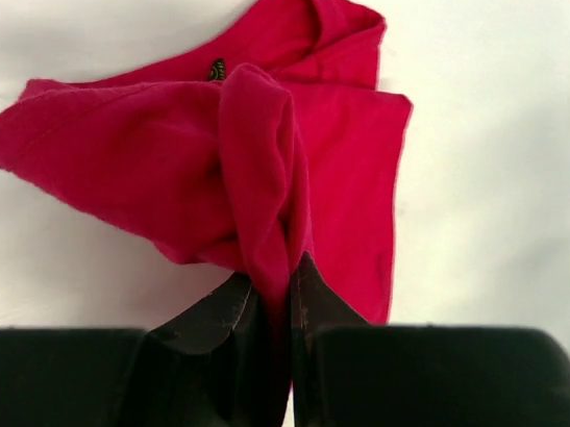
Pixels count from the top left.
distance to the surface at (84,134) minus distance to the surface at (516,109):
-24 centimetres.
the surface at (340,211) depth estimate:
27 centimetres.
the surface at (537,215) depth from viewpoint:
43 centimetres.
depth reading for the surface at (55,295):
21 centimetres.
